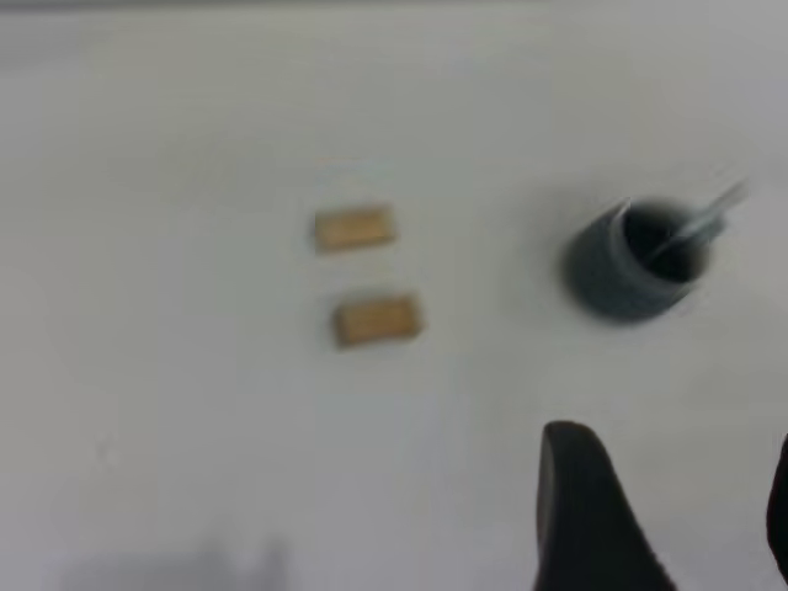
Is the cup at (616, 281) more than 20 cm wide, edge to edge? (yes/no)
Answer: No
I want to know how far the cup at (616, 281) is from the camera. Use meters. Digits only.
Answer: 0.589
